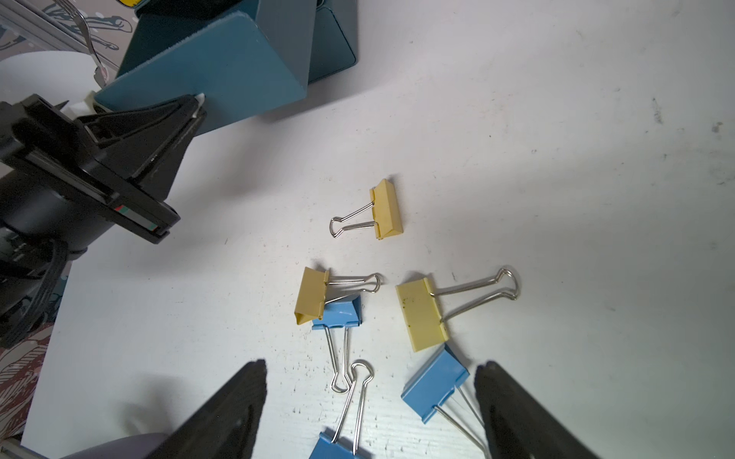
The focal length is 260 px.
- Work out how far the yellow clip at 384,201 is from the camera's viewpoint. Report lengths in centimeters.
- It's about 25.5 cm away.
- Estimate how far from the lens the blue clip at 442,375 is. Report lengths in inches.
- I'd say 7.9 in.
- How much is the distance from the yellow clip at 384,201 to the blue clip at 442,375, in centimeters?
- My estimate is 14.8 cm.
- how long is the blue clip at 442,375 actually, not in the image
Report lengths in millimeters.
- Roughly 51 mm.
